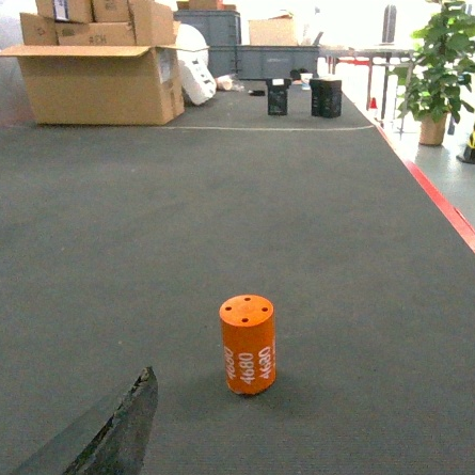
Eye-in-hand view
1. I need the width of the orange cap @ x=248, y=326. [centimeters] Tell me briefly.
The orange cap @ x=248, y=326 is approximately 4.1 cm in width.
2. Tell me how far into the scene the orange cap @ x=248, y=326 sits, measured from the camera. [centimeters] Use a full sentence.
The image puts the orange cap @ x=248, y=326 at a depth of 33.8 cm.
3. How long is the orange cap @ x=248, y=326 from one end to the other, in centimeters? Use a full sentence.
The overall length of the orange cap @ x=248, y=326 works out to 8.7 cm.
